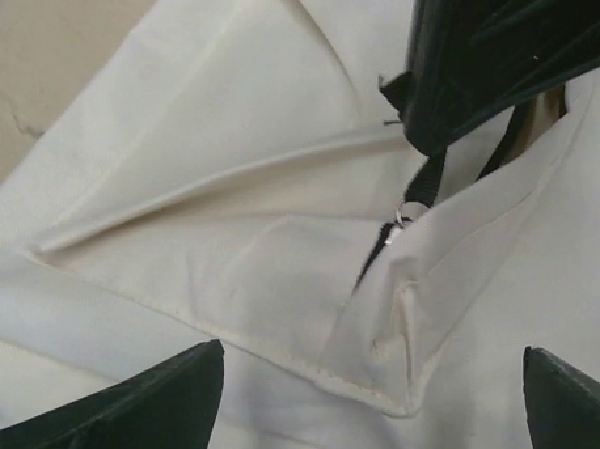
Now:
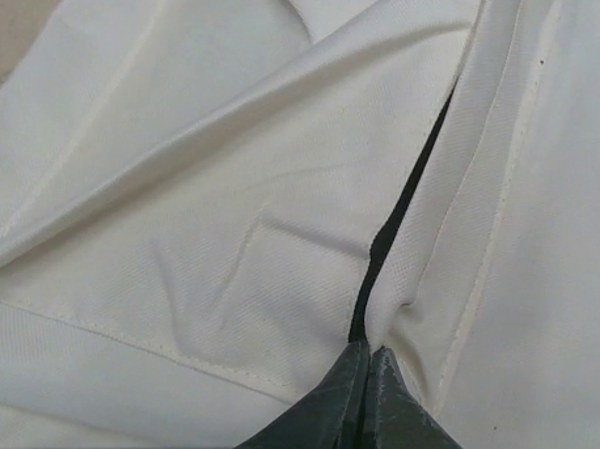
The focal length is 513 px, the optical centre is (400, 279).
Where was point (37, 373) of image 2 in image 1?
hidden
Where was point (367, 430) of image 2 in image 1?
on the gripper
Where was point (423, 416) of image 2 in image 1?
on the gripper
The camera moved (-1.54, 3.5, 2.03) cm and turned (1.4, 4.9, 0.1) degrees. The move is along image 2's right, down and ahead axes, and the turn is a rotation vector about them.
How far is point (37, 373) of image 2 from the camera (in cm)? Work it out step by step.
Match in image 1: hidden, so can't triangulate
Depth ~ 18.3 cm
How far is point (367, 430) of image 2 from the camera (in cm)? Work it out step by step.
Match in image 1: it moves with the camera, so can't triangulate
Depth ~ 9.0 cm
